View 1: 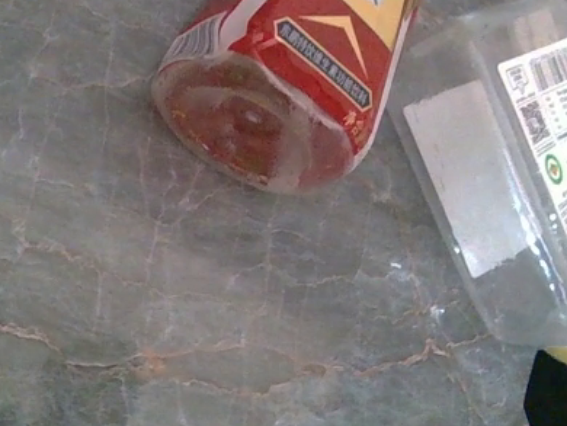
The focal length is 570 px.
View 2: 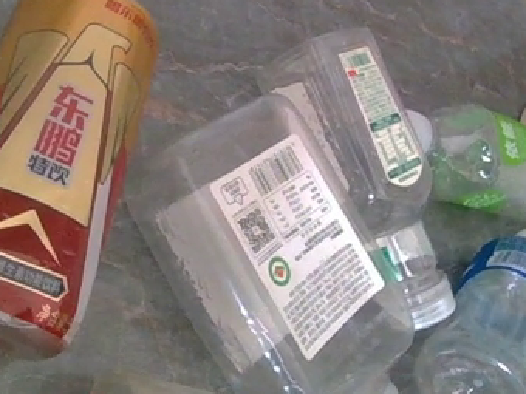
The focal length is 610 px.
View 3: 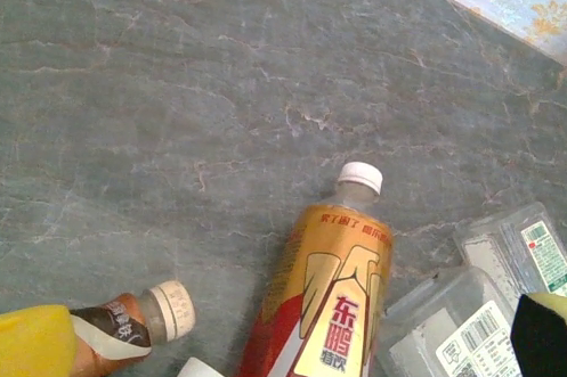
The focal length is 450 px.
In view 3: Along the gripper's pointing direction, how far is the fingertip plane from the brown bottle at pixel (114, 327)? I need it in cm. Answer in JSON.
{"value_cm": 9.7}
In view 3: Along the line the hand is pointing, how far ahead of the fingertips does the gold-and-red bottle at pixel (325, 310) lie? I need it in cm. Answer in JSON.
{"value_cm": 11.2}
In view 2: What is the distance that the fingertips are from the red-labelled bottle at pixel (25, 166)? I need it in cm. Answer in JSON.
{"value_cm": 13.1}
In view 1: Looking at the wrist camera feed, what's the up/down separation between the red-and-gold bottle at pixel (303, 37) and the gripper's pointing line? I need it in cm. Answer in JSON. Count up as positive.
{"up_cm": 3.4}
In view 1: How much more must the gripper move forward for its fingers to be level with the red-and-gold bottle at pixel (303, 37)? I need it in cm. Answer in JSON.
{"value_cm": 9.6}
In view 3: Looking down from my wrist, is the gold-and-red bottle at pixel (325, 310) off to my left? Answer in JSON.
{"value": false}
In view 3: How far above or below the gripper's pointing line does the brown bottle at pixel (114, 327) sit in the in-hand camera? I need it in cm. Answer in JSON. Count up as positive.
{"up_cm": -11.0}
